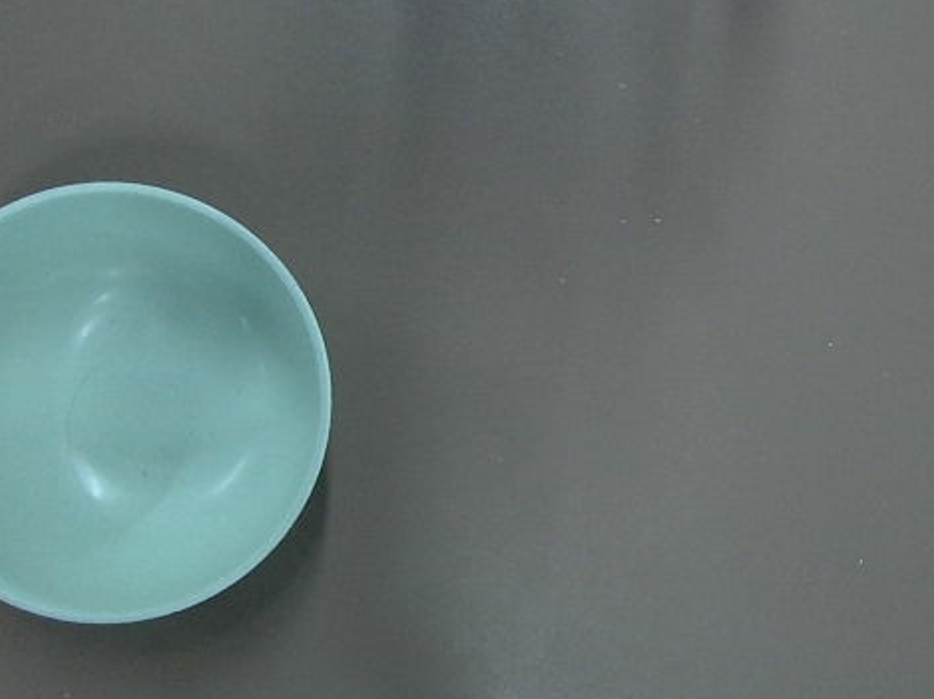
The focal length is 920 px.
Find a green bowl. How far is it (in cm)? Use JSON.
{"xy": [118, 391], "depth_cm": 33.0}
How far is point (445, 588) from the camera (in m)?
0.34
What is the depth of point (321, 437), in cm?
29.1
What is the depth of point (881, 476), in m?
0.36
